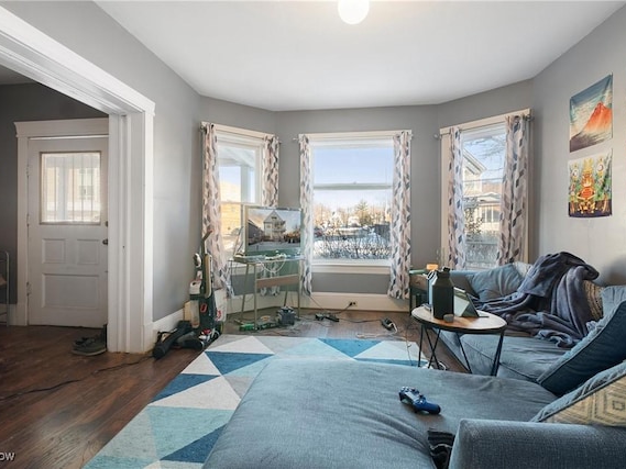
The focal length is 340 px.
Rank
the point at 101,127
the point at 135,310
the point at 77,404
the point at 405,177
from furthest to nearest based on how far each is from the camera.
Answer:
1. the point at 405,177
2. the point at 101,127
3. the point at 135,310
4. the point at 77,404

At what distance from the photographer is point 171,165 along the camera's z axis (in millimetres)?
3456

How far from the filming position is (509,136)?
144 inches

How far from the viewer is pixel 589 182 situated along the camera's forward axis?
109 inches

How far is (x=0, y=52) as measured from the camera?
5.88 ft

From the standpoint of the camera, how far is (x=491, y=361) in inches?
81.6

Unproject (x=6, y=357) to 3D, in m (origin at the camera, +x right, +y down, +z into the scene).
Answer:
(-2.61, 1.05, 2.80)

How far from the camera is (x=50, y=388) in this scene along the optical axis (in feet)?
7.57

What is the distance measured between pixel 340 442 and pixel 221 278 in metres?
3.13

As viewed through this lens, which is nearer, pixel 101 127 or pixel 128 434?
pixel 128 434

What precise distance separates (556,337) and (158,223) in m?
3.32

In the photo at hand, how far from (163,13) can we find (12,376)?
9.59 ft

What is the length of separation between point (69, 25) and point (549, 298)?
3.88 m

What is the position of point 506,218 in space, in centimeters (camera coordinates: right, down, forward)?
(208, -18, 366)

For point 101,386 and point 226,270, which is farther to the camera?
point 226,270

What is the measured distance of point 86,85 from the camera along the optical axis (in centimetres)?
230

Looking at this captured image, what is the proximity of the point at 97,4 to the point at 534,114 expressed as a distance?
13.3 ft

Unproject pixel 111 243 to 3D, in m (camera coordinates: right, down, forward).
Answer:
(-1.80, 0.08, 2.96)

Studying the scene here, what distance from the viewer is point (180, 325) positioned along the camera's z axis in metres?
3.38

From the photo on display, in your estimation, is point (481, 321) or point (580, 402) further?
point (481, 321)

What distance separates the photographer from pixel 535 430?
831 mm

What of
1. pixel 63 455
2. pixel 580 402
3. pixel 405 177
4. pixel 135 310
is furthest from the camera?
pixel 405 177

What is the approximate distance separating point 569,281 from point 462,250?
1.63 m
